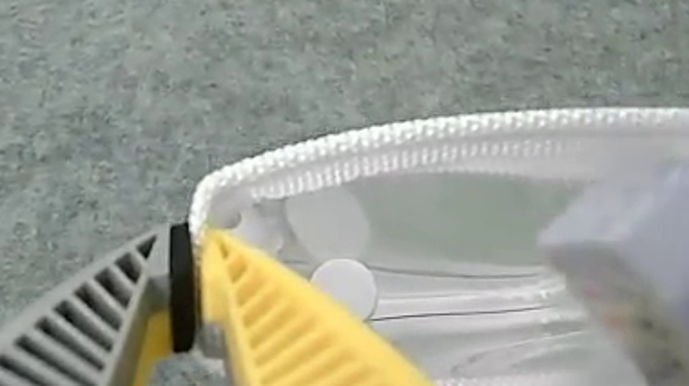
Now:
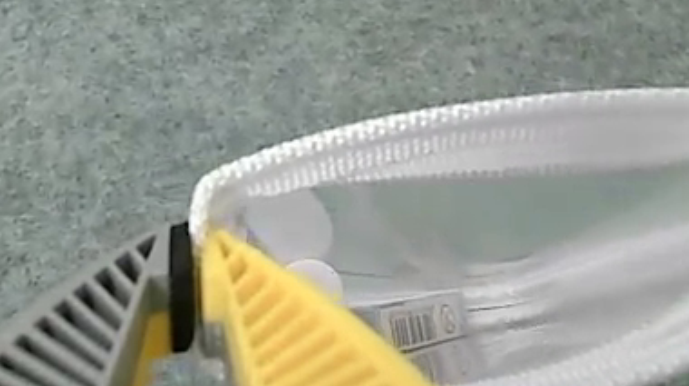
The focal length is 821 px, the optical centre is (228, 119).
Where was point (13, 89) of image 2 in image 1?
[117, 34]
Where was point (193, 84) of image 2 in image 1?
[294, 71]
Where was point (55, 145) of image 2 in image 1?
[146, 100]
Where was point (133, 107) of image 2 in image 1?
[230, 81]
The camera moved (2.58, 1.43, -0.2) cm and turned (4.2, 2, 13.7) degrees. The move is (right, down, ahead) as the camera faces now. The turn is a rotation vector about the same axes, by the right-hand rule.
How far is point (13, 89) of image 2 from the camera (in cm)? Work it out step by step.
Match in image 1: (117, 34)
Lens distortion: small
Without the rotation = (117, 34) rotated by (-4.2, -2, -13.7) degrees = (79, 126)
Parallax in x = 79 − 13 = 66 px
Pixels from centre = 79 − 228 = -149 px
Depth = (focal length × move right − pixels from centre × move ahead) ÷ parallax = (821 × 2.58 − (-149) × (-0.2)) ÷ 66 = (2118.18 − 29.8) ÷ 66 = 2088.38 ÷ 66 = 31.6 cm
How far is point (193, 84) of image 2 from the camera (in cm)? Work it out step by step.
Match in image 1: (294, 71)
Lens distortion: small
Without the rotation = (294, 71) rotated by (-4.2, -2, -13.7) degrees = (259, 120)
Parallax in x = 259 − 193 = 66 px
Pixels from centre = 259 − 228 = 31 px
Depth = (focal length × move right − pixels from centre × move ahead) ÷ parallax = (821 × 2.58 − 31 × (-0.2)) ÷ 66 = (2118.18 − (-6.2)) ÷ 66 = 2124.38 ÷ 66 = 32.2 cm
